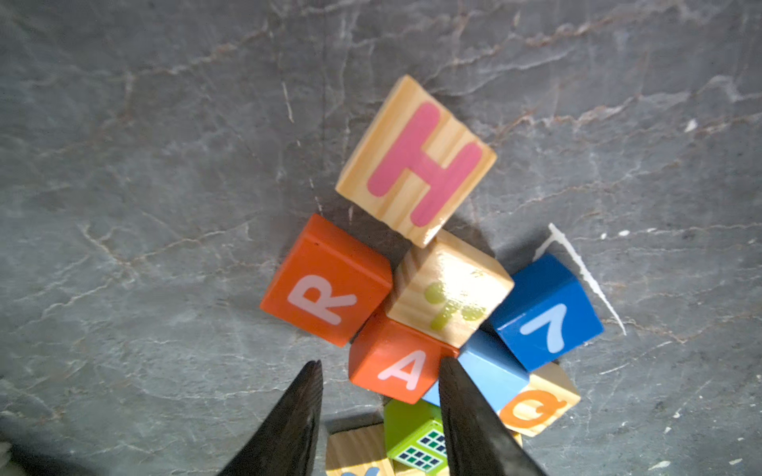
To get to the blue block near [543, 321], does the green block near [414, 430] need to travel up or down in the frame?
up

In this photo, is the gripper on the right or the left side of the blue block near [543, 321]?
left

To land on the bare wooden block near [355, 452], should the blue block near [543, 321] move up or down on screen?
down

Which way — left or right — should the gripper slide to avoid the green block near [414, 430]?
left

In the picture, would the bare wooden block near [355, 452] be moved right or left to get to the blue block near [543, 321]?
right

